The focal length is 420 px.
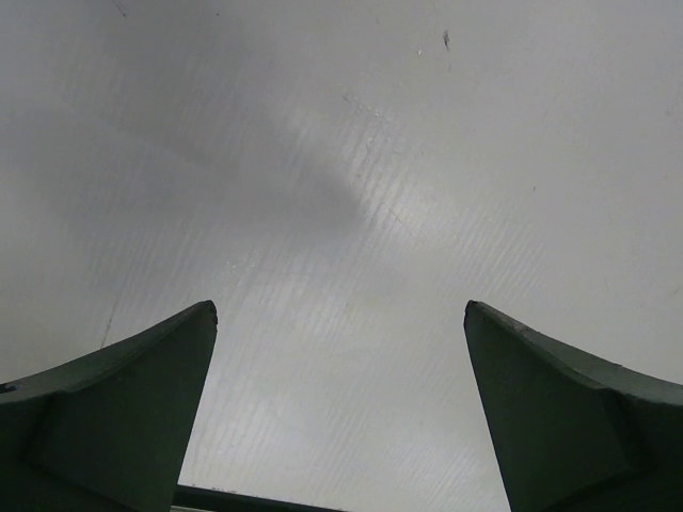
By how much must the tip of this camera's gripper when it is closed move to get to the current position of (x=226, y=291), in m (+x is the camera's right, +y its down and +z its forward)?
(-0.054, -0.004, 0.054)

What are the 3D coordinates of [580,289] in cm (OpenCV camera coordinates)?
(14.1, 1.6, 25.2)

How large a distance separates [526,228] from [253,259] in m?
0.144

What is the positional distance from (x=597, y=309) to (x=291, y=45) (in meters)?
0.231

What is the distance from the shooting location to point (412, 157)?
0.198 meters

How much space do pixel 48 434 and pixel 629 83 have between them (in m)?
0.261

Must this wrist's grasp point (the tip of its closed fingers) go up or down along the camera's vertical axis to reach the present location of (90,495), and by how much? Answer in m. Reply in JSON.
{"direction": "down", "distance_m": 0.026}

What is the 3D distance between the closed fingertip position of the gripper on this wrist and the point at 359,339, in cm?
8.5

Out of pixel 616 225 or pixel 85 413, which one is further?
pixel 616 225

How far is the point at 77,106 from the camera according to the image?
160 mm

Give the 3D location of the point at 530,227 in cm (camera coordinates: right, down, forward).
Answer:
(10.1, -1.9, 22.8)

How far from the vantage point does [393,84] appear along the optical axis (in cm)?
18.3

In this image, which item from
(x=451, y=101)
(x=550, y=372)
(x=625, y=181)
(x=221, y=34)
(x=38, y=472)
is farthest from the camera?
(x=625, y=181)

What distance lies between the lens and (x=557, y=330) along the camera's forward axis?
0.854ft

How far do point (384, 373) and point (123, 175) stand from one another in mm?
166

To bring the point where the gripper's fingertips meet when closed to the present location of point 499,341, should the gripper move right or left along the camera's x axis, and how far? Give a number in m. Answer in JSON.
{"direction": "right", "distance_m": 0.045}

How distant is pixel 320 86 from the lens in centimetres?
17.7

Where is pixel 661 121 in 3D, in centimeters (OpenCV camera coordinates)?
(16.5, -7.4, 21.9)

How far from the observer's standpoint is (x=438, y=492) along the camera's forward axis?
0.961 ft

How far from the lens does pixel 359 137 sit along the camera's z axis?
0.619 ft

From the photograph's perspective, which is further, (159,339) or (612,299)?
(612,299)

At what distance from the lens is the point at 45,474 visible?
67 mm

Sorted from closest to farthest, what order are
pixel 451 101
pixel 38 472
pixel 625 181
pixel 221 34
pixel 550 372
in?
pixel 38 472, pixel 550 372, pixel 221 34, pixel 451 101, pixel 625 181

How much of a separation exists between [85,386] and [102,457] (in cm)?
1.5

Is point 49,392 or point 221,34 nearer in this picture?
point 49,392

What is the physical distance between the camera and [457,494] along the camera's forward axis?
0.979 feet

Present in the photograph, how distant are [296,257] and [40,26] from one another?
0.422 feet
